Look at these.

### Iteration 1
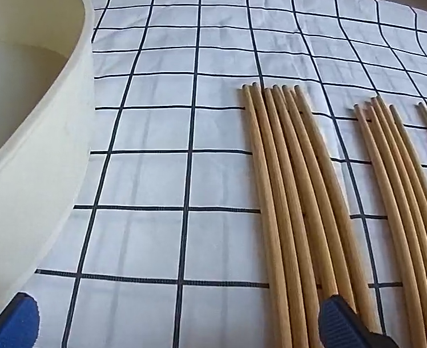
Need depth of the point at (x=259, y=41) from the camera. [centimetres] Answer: 28.7 centimetres
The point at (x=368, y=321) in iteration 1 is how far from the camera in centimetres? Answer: 13.5 centimetres

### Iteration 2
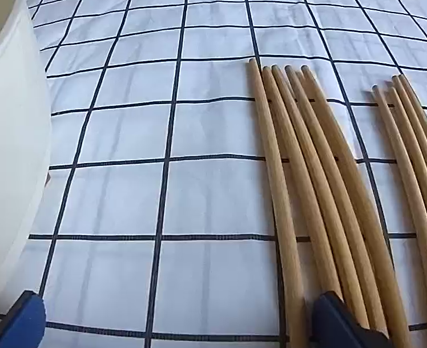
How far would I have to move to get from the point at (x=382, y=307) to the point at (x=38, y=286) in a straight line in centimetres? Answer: 13.6 centimetres

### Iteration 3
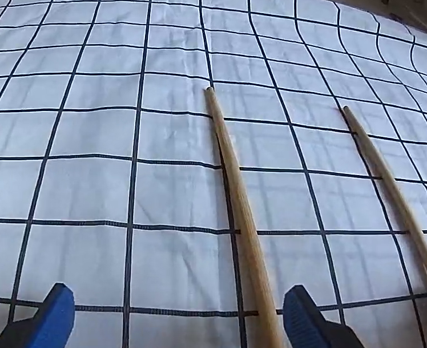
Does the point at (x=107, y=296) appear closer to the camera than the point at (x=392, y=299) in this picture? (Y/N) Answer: Y
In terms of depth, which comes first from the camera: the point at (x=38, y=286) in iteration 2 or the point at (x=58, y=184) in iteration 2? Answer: the point at (x=38, y=286) in iteration 2
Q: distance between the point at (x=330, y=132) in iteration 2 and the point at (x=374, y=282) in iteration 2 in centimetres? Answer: 7.4 centimetres
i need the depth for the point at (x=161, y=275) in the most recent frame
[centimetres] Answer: 13.8 centimetres
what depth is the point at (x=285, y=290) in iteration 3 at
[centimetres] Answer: 14.6 centimetres
